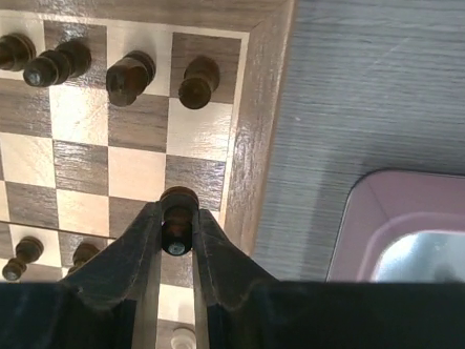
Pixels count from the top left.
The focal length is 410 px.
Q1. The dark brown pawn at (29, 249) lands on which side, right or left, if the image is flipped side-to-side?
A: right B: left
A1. A

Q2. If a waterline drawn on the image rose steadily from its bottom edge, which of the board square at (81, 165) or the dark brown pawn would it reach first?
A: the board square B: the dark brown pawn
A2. B

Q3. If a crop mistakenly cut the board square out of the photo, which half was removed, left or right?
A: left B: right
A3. A

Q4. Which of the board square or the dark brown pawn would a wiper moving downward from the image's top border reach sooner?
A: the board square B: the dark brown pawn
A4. A

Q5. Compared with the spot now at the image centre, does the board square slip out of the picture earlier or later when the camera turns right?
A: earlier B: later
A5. A

